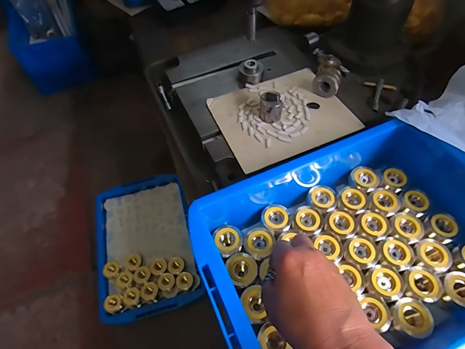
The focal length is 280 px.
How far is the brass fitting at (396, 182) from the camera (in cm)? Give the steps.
Endpoints: (395, 168), (395, 193)
Real span ~ 3.7 cm
Apparent span = 193 - 168 = 25 px
Depth = focal length * real span / apparent span = 280 * 3.7 / 25 = 41.4 cm
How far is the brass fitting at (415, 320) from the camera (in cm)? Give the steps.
Endpoints: (392, 318), (433, 318)
Real span ~ 4.6 cm
Apparent span = 433 - 392 = 41 px
Depth = focal length * real span / apparent span = 280 * 4.6 / 41 = 31.4 cm
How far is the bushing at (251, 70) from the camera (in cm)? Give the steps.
Endpoints: (251, 58), (251, 84)
Real span ~ 4.4 cm
Apparent span = 84 - 58 = 26 px
Depth = focal length * real span / apparent span = 280 * 4.4 / 26 = 47.4 cm
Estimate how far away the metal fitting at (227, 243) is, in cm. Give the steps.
Endpoints: (222, 226), (235, 252)
Real span ~ 4.0 cm
Apparent span = sqrt((235 - 222)**2 + (252 - 226)**2) = 29 px
Depth = focal length * real span / apparent span = 280 * 4.0 / 29 = 38.6 cm
